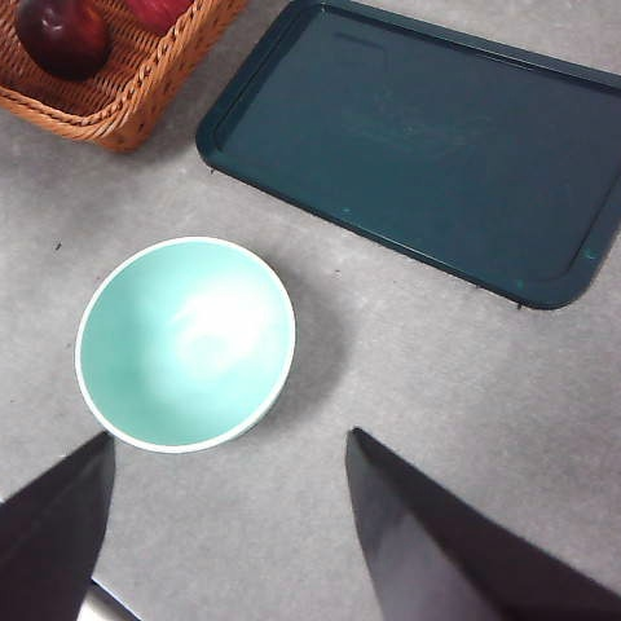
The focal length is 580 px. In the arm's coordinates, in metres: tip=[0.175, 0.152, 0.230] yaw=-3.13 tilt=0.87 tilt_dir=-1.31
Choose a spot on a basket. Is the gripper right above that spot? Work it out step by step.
Basket: pixel (82, 80)
Spot straight below the gripper: (338, 538)
Offset right in the picture ~ -0.169 m
Offset up in the picture ~ 0.336 m
Picture right, in the arm's axes = (cos(yaw), sin(yaw)) = (cos(-3.13), sin(-3.13)) = (-1.000, -0.012)
Picture up, in the arm's axes = (-sin(yaw), cos(yaw)) = (0.012, -1.000)
Move = offset right * picture right + offset up * picture up = -0.169 * (-1.000, -0.012) + 0.336 * (0.012, -1.000) = (0.173, -0.334) m
Target = tip + move = (0.175, 0.152) + (0.173, -0.334) = (0.348, -0.182) m
Length of the move = sqrt(0.173**2 + (-0.334)**2) = 0.376 m
Lined up (within 0.02 m)? 0.376 >= 0.02, so no
